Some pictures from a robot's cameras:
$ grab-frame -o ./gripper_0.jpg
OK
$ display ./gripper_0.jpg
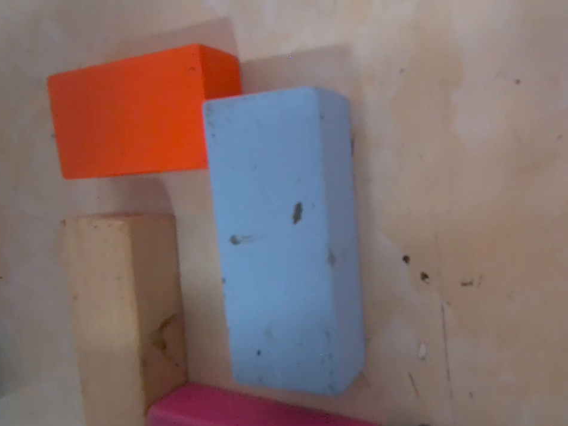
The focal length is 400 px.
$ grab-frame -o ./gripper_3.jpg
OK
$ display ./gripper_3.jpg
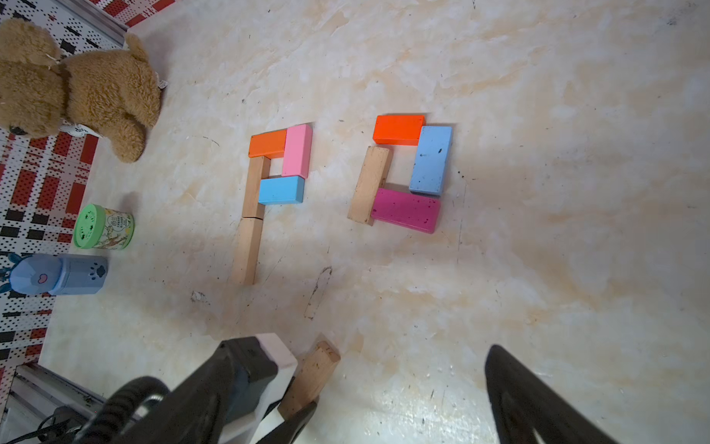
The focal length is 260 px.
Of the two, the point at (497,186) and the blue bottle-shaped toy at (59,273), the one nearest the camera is the point at (497,186).
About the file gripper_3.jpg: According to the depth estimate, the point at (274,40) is 388 millimeters from the camera.
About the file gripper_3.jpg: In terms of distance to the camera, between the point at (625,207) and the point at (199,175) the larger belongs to the point at (199,175).
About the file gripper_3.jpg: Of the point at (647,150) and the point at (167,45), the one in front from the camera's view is the point at (647,150).
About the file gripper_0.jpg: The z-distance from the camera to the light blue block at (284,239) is 87 millimeters.
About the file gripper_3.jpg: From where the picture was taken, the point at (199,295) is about 349 millimeters away.
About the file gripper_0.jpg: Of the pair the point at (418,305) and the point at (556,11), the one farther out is the point at (418,305).
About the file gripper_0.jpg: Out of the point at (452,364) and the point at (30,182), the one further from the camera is the point at (30,182).
